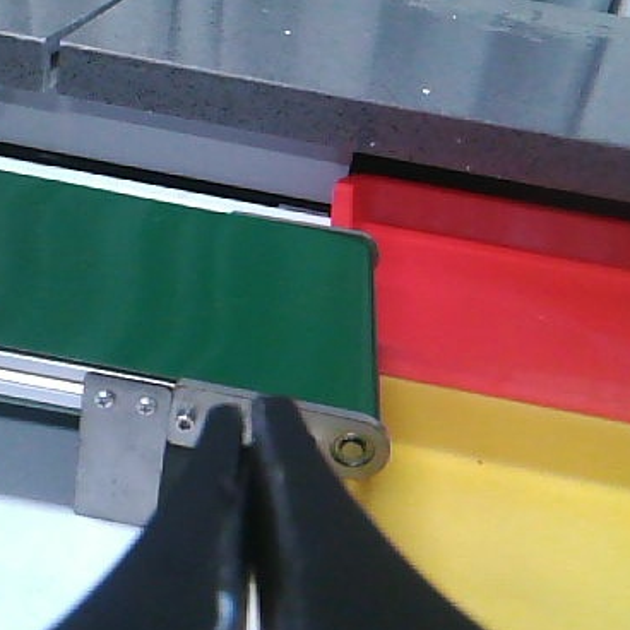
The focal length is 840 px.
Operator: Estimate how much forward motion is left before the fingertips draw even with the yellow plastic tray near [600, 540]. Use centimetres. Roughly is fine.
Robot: 20 centimetres
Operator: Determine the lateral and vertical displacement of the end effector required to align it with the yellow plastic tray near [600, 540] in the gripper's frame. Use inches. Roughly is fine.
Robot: right by 6 inches, down by 7 inches
